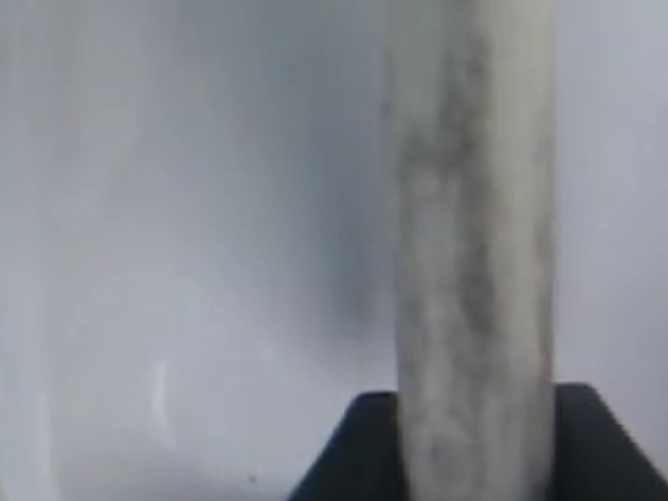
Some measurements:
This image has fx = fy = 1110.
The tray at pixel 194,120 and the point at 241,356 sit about 29mm from each other.
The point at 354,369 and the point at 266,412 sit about 12mm from each other.
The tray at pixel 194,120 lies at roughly 124mm from the camera.
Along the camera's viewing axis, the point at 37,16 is 120mm out.
